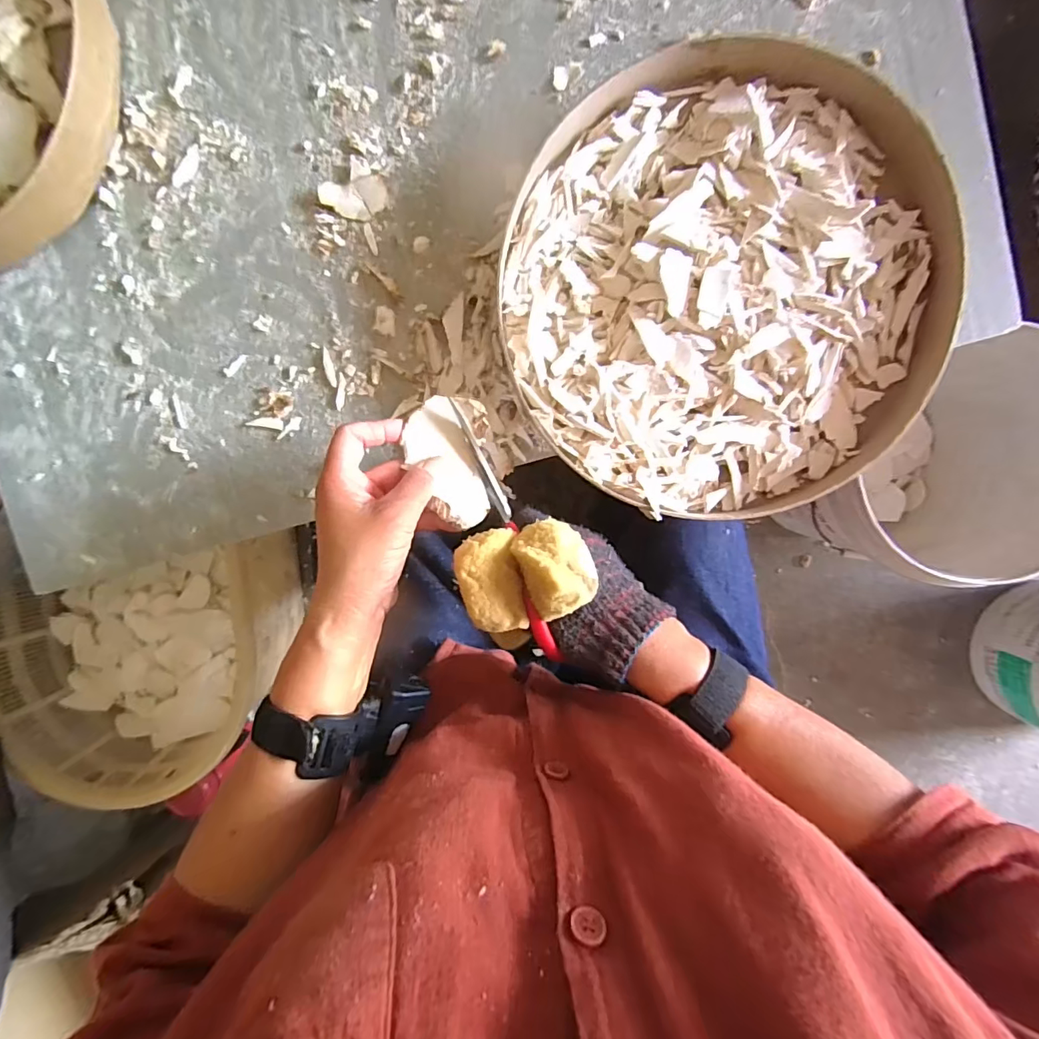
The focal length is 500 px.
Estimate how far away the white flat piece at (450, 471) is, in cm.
33.5
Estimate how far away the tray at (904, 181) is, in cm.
35.7
